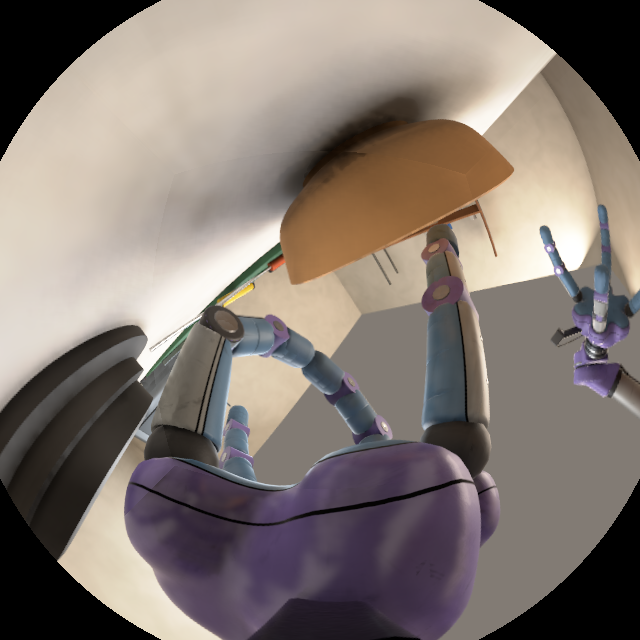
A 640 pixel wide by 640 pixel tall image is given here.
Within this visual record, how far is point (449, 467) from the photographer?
0.023m

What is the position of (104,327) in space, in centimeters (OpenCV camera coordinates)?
(-11.2, 0.4, 7.2)

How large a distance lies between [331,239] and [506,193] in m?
3.170

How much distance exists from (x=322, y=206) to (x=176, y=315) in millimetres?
270

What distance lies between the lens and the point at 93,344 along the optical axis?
63mm

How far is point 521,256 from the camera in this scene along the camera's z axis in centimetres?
194.5

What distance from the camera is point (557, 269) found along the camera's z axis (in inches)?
7.36

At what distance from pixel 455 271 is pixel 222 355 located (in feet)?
0.351

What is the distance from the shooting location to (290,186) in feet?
0.376

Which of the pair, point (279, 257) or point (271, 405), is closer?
point (279, 257)

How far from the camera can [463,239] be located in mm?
2412

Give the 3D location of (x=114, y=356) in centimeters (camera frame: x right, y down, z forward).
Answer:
(-12.3, 2.2, 8.5)

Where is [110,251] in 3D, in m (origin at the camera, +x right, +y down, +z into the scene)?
(-0.061, -0.020, 0.039)

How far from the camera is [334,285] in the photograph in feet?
14.038

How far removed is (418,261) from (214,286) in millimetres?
3394

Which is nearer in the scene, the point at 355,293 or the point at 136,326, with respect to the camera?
the point at 136,326

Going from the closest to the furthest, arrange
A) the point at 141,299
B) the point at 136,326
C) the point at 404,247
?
the point at 141,299 → the point at 136,326 → the point at 404,247

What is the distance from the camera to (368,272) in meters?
3.833

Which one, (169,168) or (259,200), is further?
(259,200)

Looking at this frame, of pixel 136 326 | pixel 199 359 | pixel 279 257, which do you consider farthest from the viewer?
pixel 279 257

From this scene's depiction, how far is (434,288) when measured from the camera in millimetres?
87

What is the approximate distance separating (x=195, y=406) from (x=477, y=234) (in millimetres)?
3314

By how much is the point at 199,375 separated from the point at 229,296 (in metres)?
0.404
